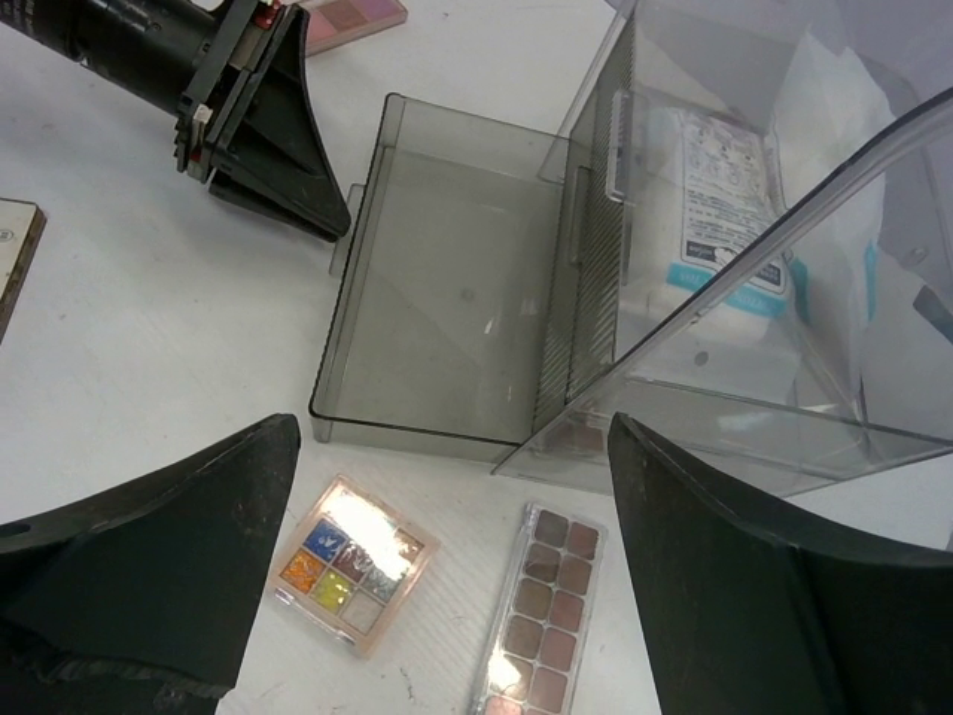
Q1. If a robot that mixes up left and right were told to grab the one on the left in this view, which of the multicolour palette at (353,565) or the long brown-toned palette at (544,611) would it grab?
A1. The long brown-toned palette

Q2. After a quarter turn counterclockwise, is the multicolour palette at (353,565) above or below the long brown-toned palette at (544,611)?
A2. Below

